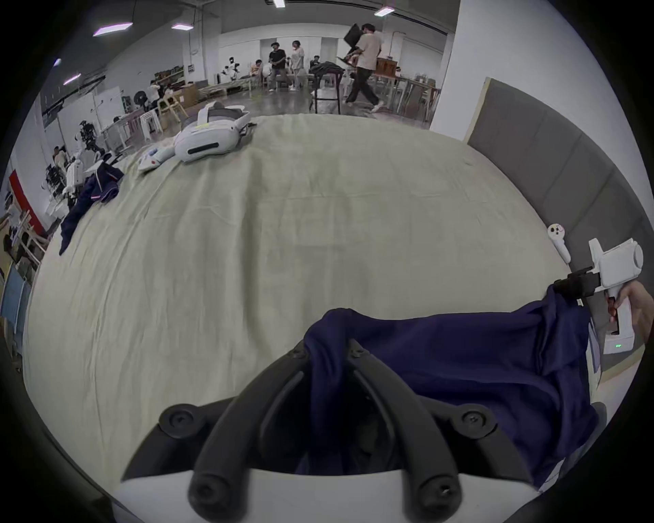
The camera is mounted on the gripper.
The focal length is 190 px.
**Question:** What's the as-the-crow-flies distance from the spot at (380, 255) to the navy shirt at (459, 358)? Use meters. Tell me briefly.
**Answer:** It's about 0.141 m.

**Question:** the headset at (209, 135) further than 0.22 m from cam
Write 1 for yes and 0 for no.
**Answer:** 1

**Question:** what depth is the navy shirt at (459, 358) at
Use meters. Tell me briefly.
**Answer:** It's 0.137 m away.

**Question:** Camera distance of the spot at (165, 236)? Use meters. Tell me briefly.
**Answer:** Maybe 0.215 m.

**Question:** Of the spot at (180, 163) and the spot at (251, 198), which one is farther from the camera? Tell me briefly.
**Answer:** Looks like the spot at (180, 163).

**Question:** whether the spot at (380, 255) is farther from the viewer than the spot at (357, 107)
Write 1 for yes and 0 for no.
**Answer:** 0

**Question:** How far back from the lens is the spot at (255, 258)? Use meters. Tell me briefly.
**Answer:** Looks like 0.206 m.

